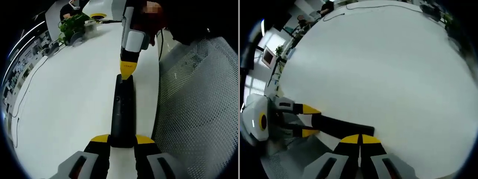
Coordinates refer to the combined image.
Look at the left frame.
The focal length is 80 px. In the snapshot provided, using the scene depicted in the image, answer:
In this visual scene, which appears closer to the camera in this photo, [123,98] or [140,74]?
[123,98]

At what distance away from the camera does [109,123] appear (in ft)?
0.447

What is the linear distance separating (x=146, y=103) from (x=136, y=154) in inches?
4.10

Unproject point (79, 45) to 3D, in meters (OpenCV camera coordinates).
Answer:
(-0.267, -0.300, 0.352)

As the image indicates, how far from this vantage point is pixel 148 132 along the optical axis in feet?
0.404

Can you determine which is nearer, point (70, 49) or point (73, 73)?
point (73, 73)

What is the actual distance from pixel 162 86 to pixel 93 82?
17.2 centimetres

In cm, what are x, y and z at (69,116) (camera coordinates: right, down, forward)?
(-11.8, 4.7, 14.2)

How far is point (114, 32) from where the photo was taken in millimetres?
442

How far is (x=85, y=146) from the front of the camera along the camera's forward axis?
111mm

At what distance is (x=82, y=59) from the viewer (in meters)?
0.254

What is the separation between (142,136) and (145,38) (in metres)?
0.133

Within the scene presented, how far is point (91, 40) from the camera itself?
0.373m

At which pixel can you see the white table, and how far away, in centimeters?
[67,100], 16.2 centimeters

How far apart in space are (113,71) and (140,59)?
0.325 ft

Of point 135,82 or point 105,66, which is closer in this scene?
point 135,82

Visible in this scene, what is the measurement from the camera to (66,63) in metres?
0.254

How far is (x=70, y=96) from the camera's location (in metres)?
0.168
